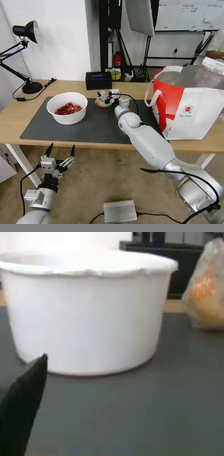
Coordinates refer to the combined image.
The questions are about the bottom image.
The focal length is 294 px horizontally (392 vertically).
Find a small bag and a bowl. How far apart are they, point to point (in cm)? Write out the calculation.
Small bag: at (212, 292), depth ≈ 46.2 cm
Bowl: at (86, 312), depth ≈ 30.5 cm
Offset across the image ≈ 17.9 cm
Depth offset = 46.2 − 30.5 = 15.7 cm
Straight-line distance = √(offset across the image² + depth offset²) = √(17.9² + 15.7²) = 23.8 cm
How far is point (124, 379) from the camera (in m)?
0.342
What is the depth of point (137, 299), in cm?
32.1
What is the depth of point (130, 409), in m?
0.292
